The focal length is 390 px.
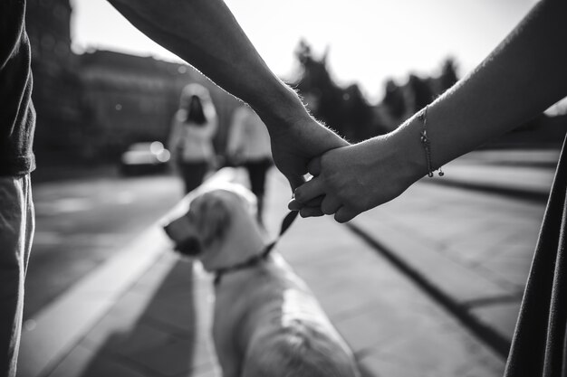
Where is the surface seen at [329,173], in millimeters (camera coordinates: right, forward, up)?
(138, 1182, 47)

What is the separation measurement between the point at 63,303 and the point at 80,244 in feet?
7.91

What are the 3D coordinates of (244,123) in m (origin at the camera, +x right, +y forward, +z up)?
(-0.57, 5.64, 0.94)

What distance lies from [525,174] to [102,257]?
951 cm

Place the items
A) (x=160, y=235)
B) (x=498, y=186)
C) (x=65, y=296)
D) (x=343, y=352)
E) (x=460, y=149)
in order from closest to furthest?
1. (x=460, y=149)
2. (x=343, y=352)
3. (x=65, y=296)
4. (x=160, y=235)
5. (x=498, y=186)

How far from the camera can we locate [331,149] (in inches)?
49.0

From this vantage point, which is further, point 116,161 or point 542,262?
point 116,161

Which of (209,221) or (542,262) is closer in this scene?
(542,262)

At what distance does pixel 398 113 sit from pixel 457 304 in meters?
32.5

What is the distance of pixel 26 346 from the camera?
2.60 m

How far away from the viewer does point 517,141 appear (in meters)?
10.5

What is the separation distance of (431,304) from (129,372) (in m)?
2.30

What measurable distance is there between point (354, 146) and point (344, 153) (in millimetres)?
38

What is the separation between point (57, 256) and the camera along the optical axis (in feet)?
15.9

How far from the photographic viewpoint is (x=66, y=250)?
5.11 m

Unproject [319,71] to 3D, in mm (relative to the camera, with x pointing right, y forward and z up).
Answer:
(307, 3359, 1003)

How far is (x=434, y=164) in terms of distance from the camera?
3.57 feet

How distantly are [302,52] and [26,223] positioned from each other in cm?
180

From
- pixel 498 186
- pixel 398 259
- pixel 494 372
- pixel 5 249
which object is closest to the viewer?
pixel 5 249

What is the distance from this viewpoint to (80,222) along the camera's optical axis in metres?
7.05

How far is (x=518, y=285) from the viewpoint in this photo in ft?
10.4

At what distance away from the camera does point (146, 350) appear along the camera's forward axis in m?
2.64

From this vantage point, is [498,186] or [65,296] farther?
[498,186]
